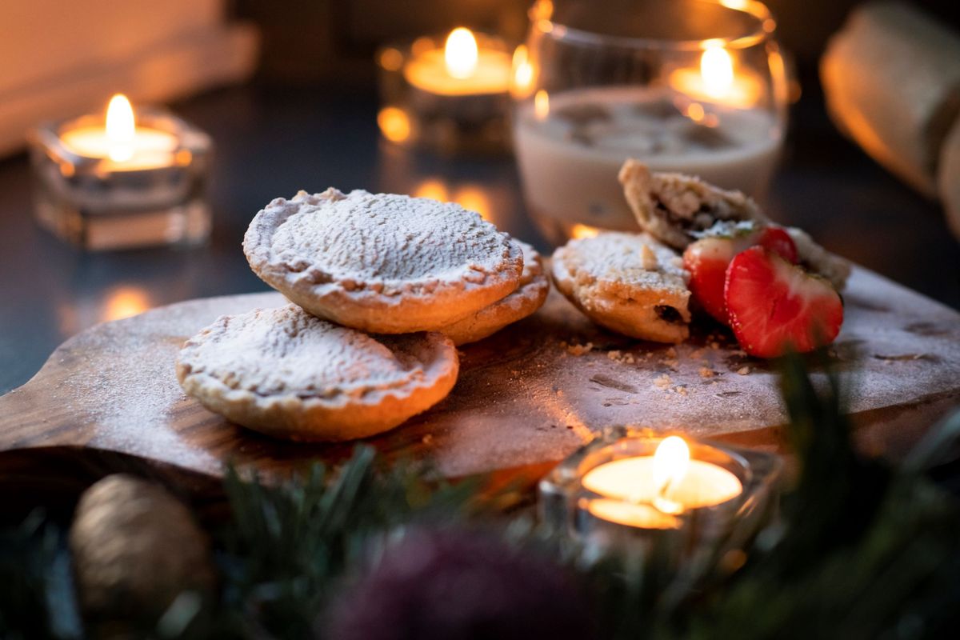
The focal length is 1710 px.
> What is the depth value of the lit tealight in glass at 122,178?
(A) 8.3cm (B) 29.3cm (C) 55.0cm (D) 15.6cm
(C) 55.0cm
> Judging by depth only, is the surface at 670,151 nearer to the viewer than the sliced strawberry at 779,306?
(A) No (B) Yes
(A) No
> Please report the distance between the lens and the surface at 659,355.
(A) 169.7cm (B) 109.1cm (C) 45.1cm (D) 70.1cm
(C) 45.1cm
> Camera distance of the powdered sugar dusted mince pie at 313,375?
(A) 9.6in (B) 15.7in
(B) 15.7in
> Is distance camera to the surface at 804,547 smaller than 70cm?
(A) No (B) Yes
(B) Yes
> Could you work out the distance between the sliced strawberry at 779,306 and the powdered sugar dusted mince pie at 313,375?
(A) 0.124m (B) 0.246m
(A) 0.124m
